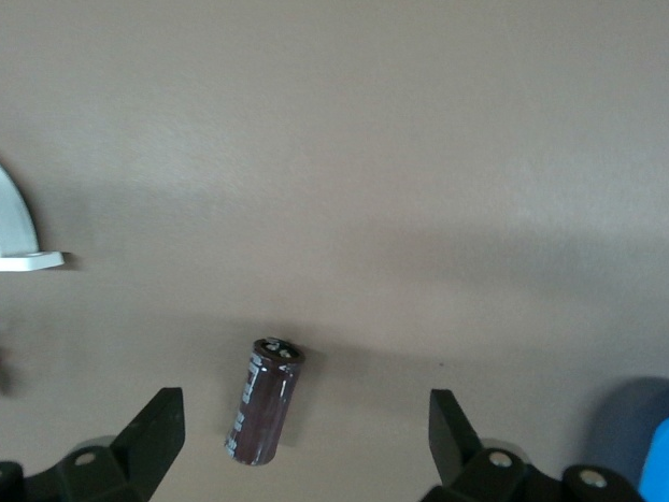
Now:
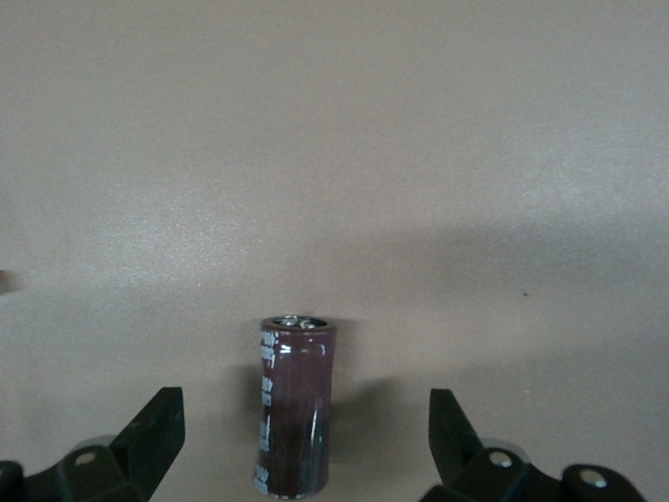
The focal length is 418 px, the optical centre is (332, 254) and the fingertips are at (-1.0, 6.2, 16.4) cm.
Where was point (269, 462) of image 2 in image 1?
[239, 438]
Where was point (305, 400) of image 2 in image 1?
[272, 405]
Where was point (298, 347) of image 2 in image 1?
[274, 372]
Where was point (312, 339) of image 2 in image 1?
[285, 368]
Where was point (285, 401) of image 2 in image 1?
[257, 404]
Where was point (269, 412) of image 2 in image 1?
[245, 407]
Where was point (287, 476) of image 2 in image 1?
[249, 451]
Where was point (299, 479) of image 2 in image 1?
[256, 454]
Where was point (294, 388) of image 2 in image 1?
[265, 397]
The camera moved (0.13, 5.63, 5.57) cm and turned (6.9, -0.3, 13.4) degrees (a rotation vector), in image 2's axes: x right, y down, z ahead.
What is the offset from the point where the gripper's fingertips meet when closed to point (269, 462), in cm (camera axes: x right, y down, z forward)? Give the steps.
Match in image 1: (239, 438)
Lens distortion: small
With the camera's turn undone = (239, 438) rotated by (-6.9, 0.3, -13.4) degrees = (289, 519)
Parallax in y = 519 − 462 = 57 px
Pixels from centre = 519 − 254 = 265 px
Depth = (focal length × move down − pixels from centre × move ahead) ÷ parallax = (418 × 5.63 − 265 × 5.57) ÷ 57 = (2353.34 − 1476.05) ÷ 57 = 877.29 ÷ 57 = 15.4 cm
Right of the camera = (x − centre x) × depth ÷ focal length = (269 − 332) × 15.4 ÷ 418 = -2.3 cm
Down from the camera = (y − centre y) × depth ÷ focal length = (462 − 254) × 15.4 ÷ 418 = 7.7 cm
Offset = (right, down, depth) − fingertips = (-2.3, 7.7, 15.4) − (-1.0, 6.2, 16.4) = (-1.3, 1.5, -1.0) cm
Between the fingers? maybe
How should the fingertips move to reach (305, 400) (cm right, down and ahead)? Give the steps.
Match in image 1: (272, 405)
Lens distortion: small
With the camera's turn undone = (272, 405) rotated by (-6.9, 0.3, -13.4) degrees = (316, 475)
Parallax in y = 475 − 400 = 75 px
Pixels from centre = 475 − 254 = 221 px
Depth = (focal length × move down − pixels from centre × move ahead) ÷ parallax = (418 × 5.63 − 221 × 5.57) ÷ 75 = (2353.34 − 1230.97) ÷ 75 = 1122.37 ÷ 75 = 15.0 cm
Right of the camera = (x − centre x) × depth ÷ focal length = (305 − 332) × 15.0 ÷ 418 = -1.0 cm
Down from the camera = (y − centre y) × depth ÷ focal length = (400 − 254) × 15.0 ÷ 418 = 5.2 cm
Offset = (right, down, depth) − fingertips = (-1.0, 5.2, 15.0) − (-1.0, 6.2, 16.4) = (0.0, -1.0, -1.4) cm
Between the fingers? maybe
